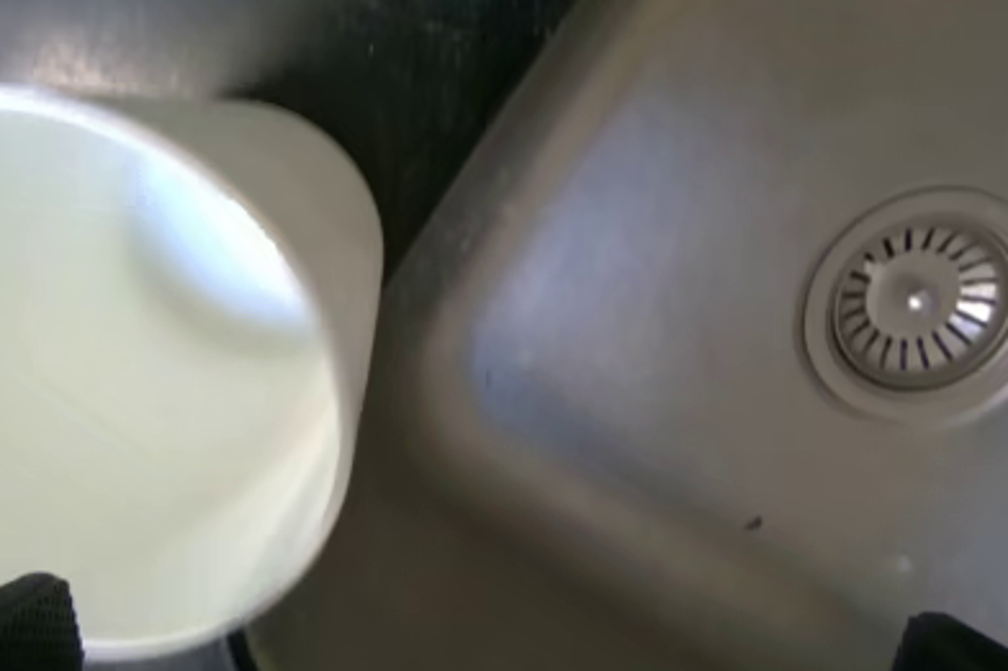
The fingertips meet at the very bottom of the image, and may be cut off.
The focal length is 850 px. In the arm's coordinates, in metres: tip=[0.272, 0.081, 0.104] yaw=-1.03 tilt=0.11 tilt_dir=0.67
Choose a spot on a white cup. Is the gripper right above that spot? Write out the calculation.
White cup: pixel (50, 278)
Where the gripper would land: (499, 269)
Offset right in the picture ≈ -0.071 m
Offset up in the picture ≈ 0.027 m
Picture right, in the arm's axes = (cos(yaw), sin(yaw)) = (cos(-1.03), sin(-1.03)) = (0.515, -0.857)
Picture up, in the arm's axes = (-sin(yaw), cos(yaw)) = (0.857, 0.515)
Move = offset right × picture right + offset up × picture up = -0.071 × (0.515, -0.857) + 0.027 × (0.857, 0.515) = (-0.013, 0.075) m
New position = tip + move = (0.272, 0.081) + (-0.013, 0.075) = (0.259, 0.156) m
Distance to move = √((-0.013)² + 0.075²) = 0.076 m
Lined up (within 0.02 m)? 0.076 ≥ 0.02, so no
